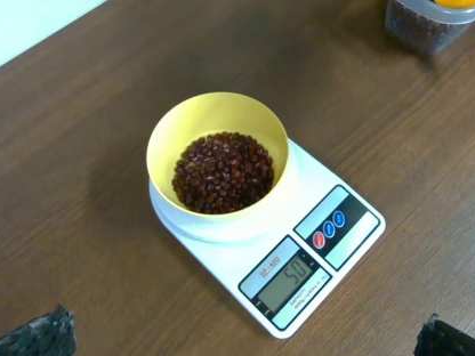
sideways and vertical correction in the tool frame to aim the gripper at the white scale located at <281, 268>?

It's 3 cm right and 12 cm down.

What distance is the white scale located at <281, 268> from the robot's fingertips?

24 cm away.

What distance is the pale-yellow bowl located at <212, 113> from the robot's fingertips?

28 cm away.

